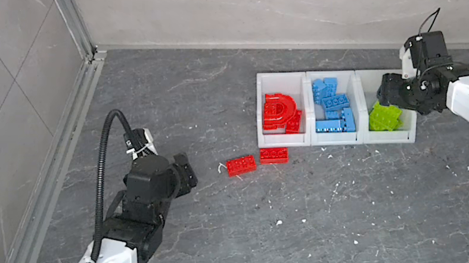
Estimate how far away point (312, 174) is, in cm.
98.3
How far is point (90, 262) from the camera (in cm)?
53.6
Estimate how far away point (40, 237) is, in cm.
90.7
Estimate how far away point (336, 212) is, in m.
0.93
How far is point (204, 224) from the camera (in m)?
0.91
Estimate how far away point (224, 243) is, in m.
0.88
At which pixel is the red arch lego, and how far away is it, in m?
(280, 112), 1.035 m
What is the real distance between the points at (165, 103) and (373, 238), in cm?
59.4
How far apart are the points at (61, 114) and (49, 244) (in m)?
0.38
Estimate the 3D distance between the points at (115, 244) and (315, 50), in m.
0.78
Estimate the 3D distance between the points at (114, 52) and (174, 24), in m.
0.20
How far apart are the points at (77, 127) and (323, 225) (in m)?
0.65
